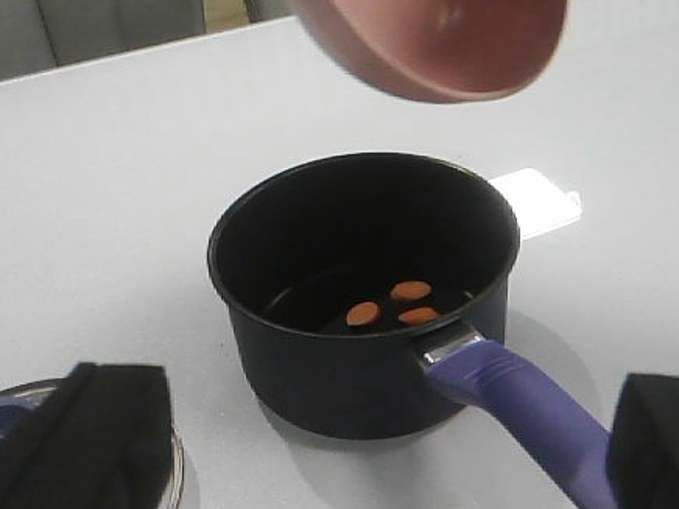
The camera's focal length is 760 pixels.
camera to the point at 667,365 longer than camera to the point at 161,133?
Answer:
No.
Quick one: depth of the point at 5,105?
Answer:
I'd say 0.792m.
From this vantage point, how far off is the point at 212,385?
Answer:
Approximately 0.455m.
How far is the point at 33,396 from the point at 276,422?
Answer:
My estimate is 0.145m.
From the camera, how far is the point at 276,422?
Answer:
The depth is 0.428m.
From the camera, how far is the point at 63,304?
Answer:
Roughly 0.528m.
